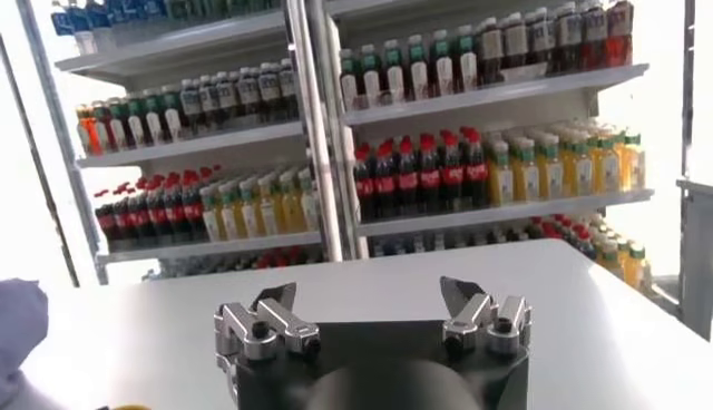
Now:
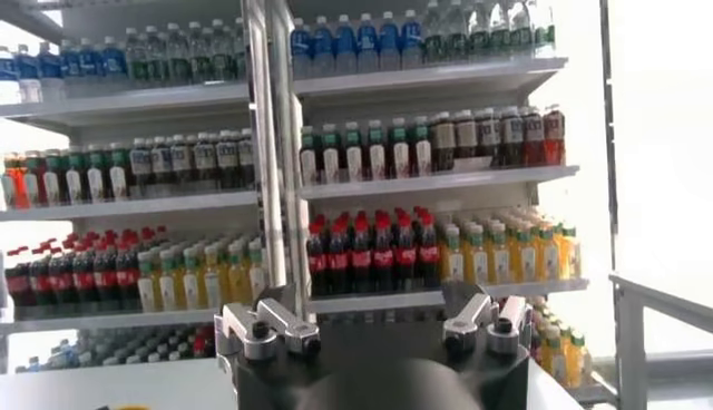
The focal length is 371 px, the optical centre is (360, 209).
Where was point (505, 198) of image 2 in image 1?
[560, 109]
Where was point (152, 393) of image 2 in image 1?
[226, 294]
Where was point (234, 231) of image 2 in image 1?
[284, 162]
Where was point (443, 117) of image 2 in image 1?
[490, 24]
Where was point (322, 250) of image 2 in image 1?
[368, 175]
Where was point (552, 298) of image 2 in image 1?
[610, 211]
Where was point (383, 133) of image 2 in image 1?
[425, 48]
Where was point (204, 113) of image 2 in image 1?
[243, 48]
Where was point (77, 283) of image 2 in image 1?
[152, 218]
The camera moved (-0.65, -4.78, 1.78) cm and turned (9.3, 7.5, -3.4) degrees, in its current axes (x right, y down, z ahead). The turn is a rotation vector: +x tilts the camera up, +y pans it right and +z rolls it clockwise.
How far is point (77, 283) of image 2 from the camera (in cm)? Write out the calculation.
In image 1: (152, 218)
Lens distortion: small
With the camera's turn undone = (152, 218) rotated by (-9.3, -7.5, 3.4) degrees = (77, 267)
Disparity in y = 267 - 283 = -16 px
Pixels from centre = 267 - 209 = 58 px
Depth = (focal length * move down - pixels from centre * move ahead) / disparity = (371 * (-4.78) - 58 * 1.78) / (-16) = (-1773.38 - 103.24) / (-16) = -1876.62 / (-16) = 117.3 cm
